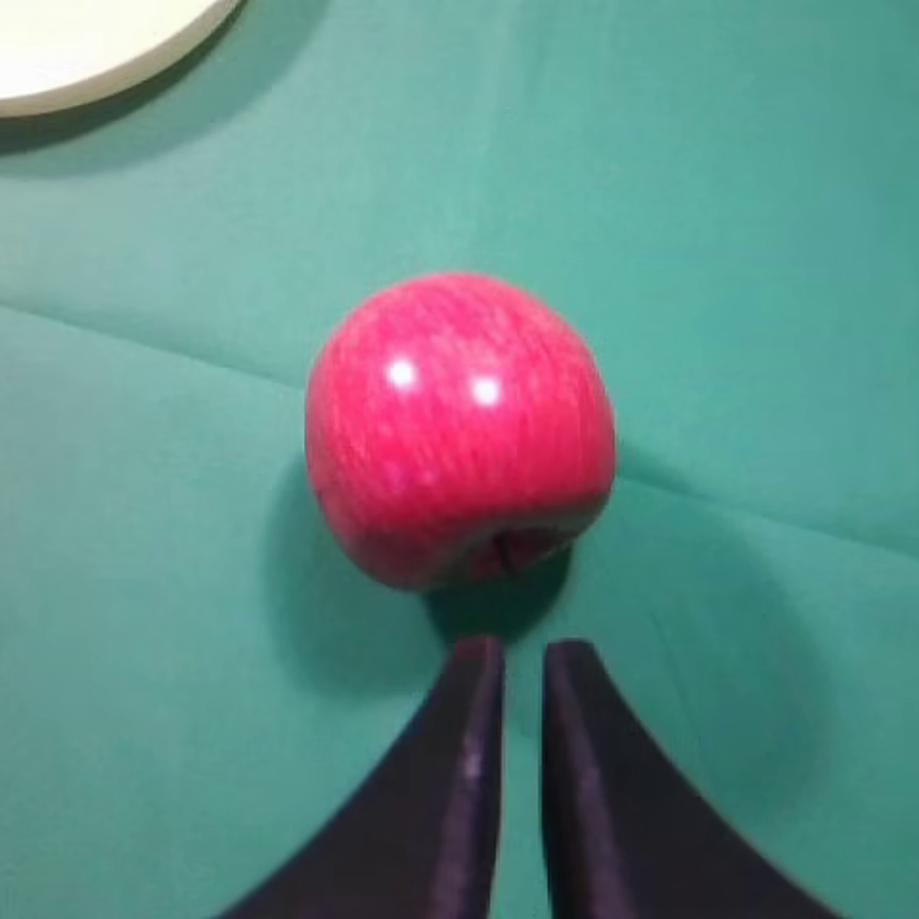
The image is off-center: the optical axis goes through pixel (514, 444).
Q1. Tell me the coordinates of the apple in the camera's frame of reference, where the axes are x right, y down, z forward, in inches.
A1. (-0.5, -0.2, 8.1)

